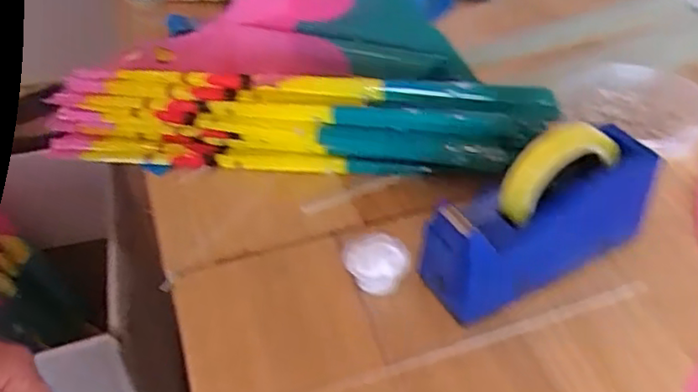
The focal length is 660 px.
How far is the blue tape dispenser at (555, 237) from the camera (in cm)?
54.8
